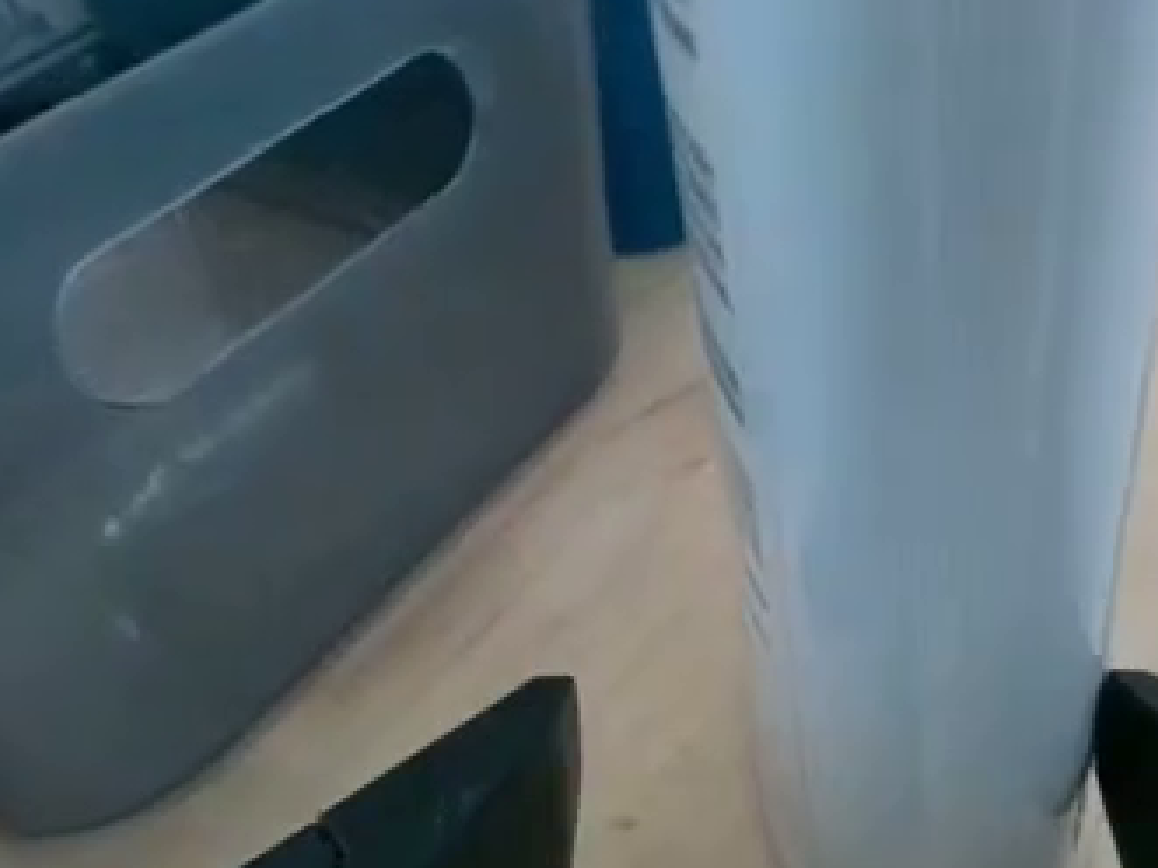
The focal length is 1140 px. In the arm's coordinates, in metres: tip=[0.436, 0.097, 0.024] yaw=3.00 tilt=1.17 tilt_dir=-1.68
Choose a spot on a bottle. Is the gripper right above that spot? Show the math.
Bottle: pixel (935, 397)
Where the gripper would land: (832, 855)
Offset right in the image: about 0.007 m
Offset up in the image: about -0.010 m (measured in the arm's xy plane; from this camera angle, the point appears above the landing spot)
Image right, in the arm's axes = (cos(yaw), sin(yaw)) = (cos(3.00), sin(3.00)) = (-0.990, 0.141)
Image up, in the arm's axes = (-sin(yaw), cos(yaw)) = (-0.141, -0.990)
Move = offset right * image right + offset up * image up = 0.007 * (-0.990, 0.141) + (-0.010) * (-0.141, -0.990) = (-0.006, 0.011) m
Target = tip + move = (0.436, 0.097) + (-0.006, 0.011) = (0.430, 0.108) m
Distance to move = sqrt((-0.006)^2 + 0.011^2) = 0.013 m
Lined up (within 0.02 m)? 0.013 < 0.02, so yes
